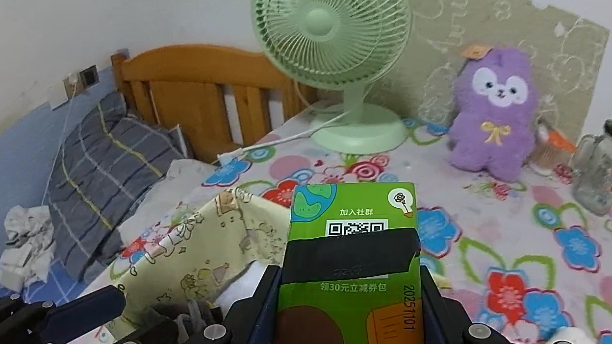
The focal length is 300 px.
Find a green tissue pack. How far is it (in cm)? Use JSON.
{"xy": [349, 300], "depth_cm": 9.7}
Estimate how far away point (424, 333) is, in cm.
8.9
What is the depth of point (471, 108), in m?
0.418
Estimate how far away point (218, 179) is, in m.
0.426
